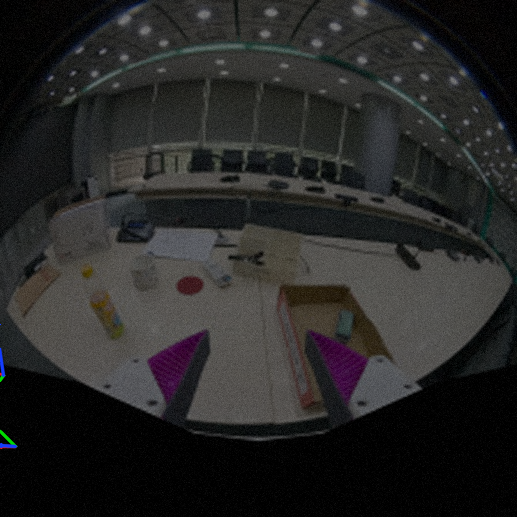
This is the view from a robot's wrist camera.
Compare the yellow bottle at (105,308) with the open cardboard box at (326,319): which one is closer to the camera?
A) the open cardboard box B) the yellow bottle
B)

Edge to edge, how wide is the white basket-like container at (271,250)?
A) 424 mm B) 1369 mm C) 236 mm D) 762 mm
C)

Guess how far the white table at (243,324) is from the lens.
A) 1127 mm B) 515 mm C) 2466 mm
B)

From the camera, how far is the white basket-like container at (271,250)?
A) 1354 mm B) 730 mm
B)

